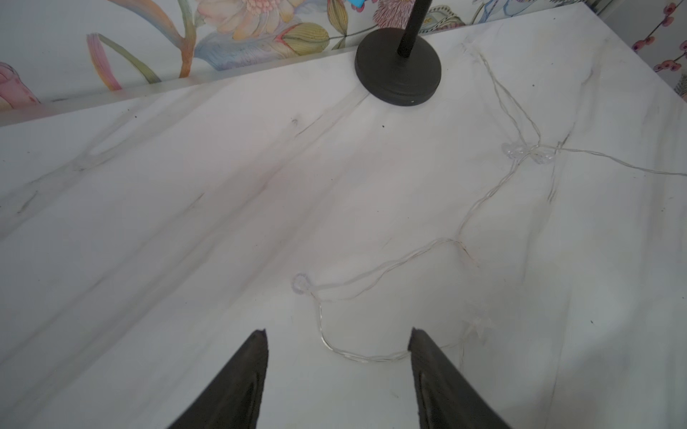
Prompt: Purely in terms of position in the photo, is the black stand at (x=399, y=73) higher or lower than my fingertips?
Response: higher

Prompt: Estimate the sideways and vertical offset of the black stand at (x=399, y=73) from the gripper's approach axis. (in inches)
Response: right: 2.8 in and up: 3.7 in

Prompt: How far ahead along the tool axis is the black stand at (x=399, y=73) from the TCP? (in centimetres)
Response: 25.9 cm

